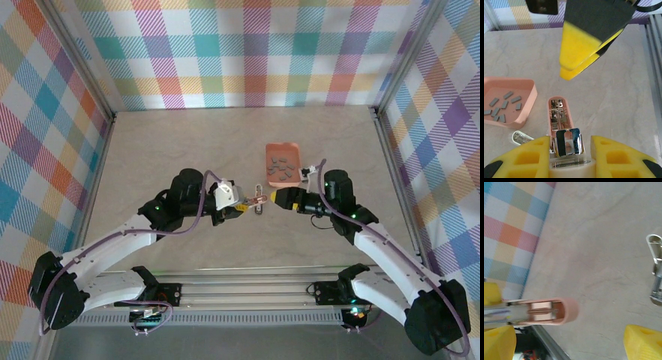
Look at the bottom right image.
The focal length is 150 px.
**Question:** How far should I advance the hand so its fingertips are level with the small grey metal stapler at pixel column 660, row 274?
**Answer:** 0.129 m

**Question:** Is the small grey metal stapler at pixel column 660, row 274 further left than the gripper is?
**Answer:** no

